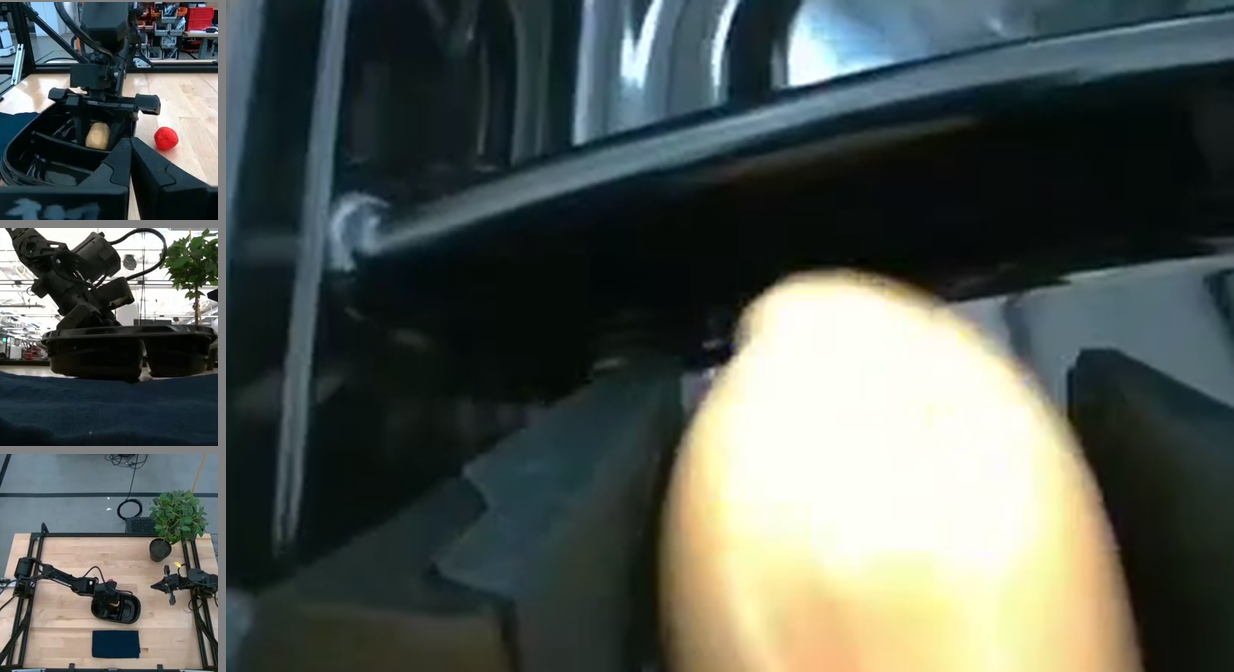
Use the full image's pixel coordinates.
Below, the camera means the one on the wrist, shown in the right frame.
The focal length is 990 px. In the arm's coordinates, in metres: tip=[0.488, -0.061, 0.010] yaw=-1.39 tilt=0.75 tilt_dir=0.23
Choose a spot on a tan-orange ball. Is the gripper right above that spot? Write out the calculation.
Tan-orange ball: pixel (880, 527)
Where the gripper would land: (886, 401)
Error right in the image ≈ -0.002 m
Error up in the image ≈ -0.017 m
Image right, in the arm's axes = (cos(yaw), sin(yaw)) = (cos(-1.39), sin(-1.39)) = (0.180, -0.984)
Image up, in the arm's axes = (-sin(yaw), cos(yaw)) = (0.984, 0.180)
Move = error right × image right + error up × image up = -0.002 × (0.180, -0.984) + (-0.017) × (0.984, 0.180) = (-0.017, -0.001) m
Goal = tip + move = (0.488, -0.061) + (-0.017, -0.001) = (0.471, -0.062) m
Distance to move = √((-0.017)² + (-0.001)²) = 0.017 m
Lined up (within 0.02 m)? 0.017 < 0.02, so yes
